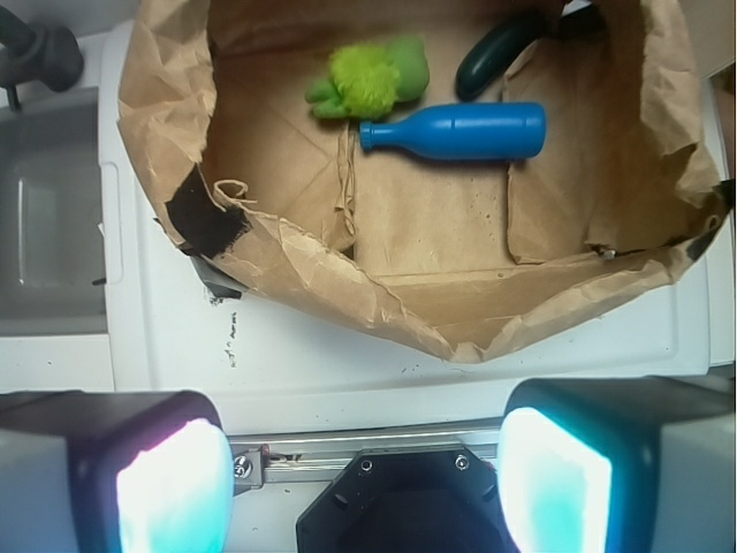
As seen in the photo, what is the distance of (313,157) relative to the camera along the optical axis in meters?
0.249

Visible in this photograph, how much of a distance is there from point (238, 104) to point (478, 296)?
0.654 feet

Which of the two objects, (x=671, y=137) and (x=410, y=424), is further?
(x=410, y=424)

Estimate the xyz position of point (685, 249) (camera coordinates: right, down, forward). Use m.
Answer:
(0.112, -0.011, 0.118)

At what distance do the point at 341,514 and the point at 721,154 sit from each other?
37.3cm

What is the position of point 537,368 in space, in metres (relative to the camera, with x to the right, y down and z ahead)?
(0.123, 0.057, 0.247)

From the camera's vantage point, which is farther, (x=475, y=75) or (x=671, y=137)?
(x=475, y=75)

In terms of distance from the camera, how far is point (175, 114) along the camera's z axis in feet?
0.479

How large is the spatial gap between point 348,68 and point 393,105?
0.040m

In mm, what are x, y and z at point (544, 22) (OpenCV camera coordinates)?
(127, -171, 233)

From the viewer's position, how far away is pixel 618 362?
24.6cm

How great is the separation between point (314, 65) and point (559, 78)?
0.162m

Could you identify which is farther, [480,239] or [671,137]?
[480,239]

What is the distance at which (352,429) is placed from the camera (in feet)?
0.821

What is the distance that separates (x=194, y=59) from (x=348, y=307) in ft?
0.401

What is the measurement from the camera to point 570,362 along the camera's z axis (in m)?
0.246

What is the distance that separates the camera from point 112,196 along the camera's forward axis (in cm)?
25.3

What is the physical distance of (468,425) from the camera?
0.247m

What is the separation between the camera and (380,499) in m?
0.231

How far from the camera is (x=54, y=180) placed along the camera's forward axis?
330 mm

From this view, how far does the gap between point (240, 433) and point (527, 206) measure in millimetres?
241
